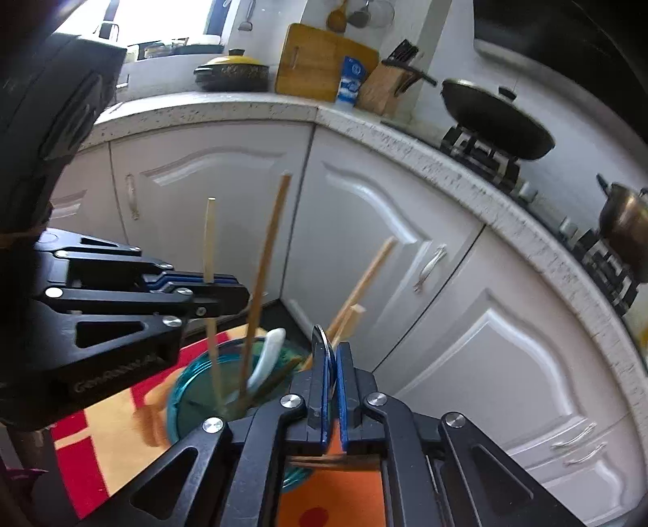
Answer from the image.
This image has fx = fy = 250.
The depth of the point at (501, 355) is 34 cm.
Of the point at (153, 334) and the point at (420, 338), the camera is closer to the point at (153, 334).
Between the point at (186, 97) and the point at (206, 88), the one more in the foreground is the point at (186, 97).
